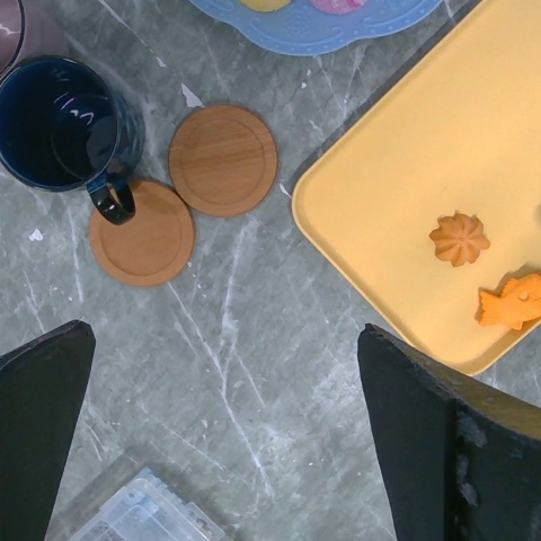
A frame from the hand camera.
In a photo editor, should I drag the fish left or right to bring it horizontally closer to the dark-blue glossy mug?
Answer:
left
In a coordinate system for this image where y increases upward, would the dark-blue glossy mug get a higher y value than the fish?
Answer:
yes
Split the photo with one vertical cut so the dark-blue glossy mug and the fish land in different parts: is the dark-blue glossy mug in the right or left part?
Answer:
left
